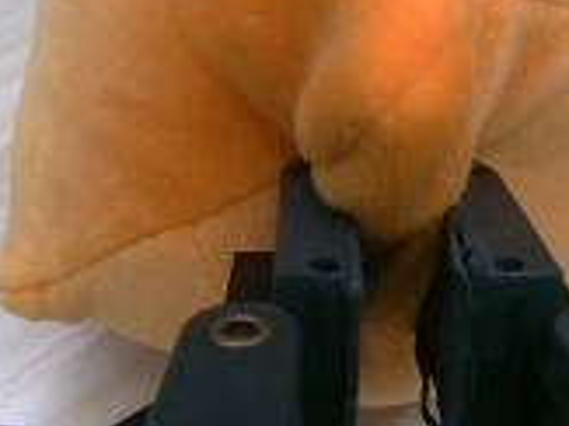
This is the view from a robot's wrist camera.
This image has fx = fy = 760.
distance from camera to the soft orange fabric @ <389, 158>:
89 mm.
depth order the spot at <483, 211> vs the spot at <137, 218> - farther:
The spot at <137, 218>.
camera depth of the spot at <75, 267>:
129 mm.
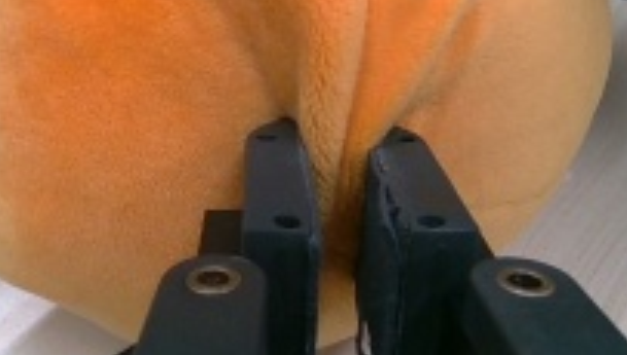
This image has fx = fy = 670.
distance from camera to the orange plush @ <267, 38>:
95 mm.
depth order the spot at <535, 158> vs the spot at <489, 350> - farther:
The spot at <535, 158>.
camera depth of the spot at <230, 155>:
101 mm.
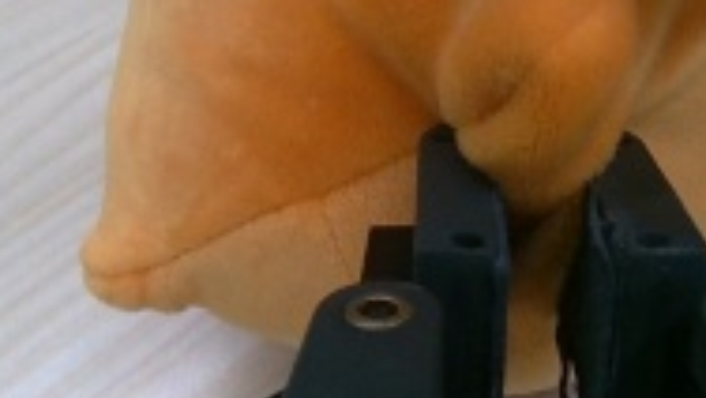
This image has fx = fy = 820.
distance from camera to the spot at <163, 279>:
139 mm.
camera depth of the spot at <392, 328>:
71 mm.
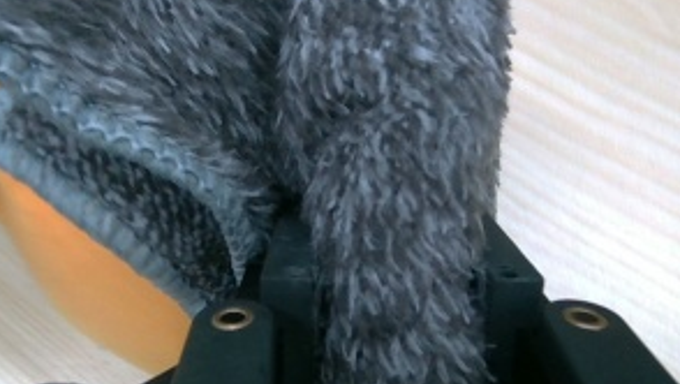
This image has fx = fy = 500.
distance from camera to the spot at <456, 250>:
77 mm.
camera depth of the spot at <181, 246>:
94 mm.
